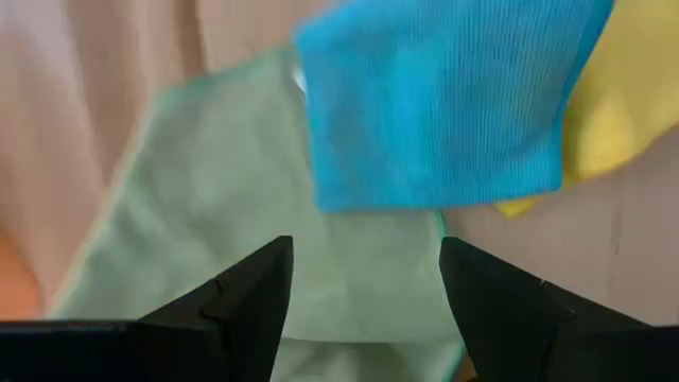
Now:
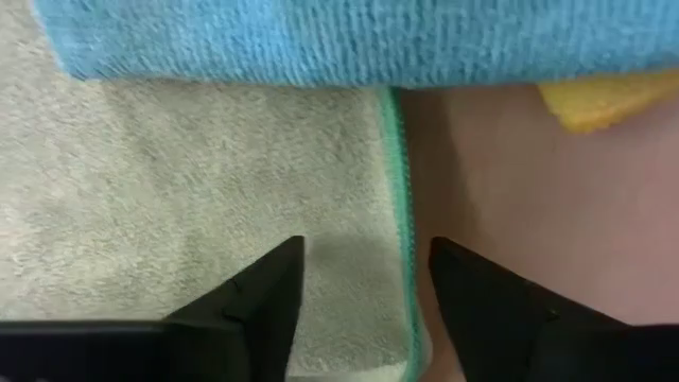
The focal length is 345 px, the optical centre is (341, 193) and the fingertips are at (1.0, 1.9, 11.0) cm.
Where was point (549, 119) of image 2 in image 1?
[500, 217]
